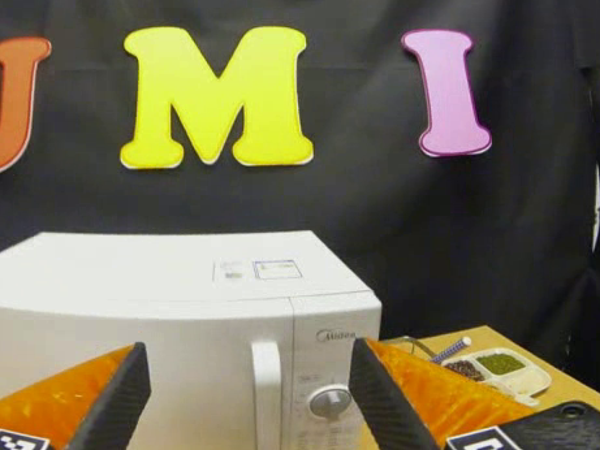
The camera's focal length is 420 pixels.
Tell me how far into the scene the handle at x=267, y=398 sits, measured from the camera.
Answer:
Approximately 30 cm.
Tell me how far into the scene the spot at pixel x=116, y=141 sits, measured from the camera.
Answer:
Approximately 66 cm.
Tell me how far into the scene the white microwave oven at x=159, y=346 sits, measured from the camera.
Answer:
Approximately 29 cm.
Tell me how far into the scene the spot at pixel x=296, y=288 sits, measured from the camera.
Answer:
Approximately 34 cm.
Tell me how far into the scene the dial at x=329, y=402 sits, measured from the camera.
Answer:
Approximately 34 cm.
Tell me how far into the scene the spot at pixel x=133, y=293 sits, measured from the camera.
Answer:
Approximately 31 cm.
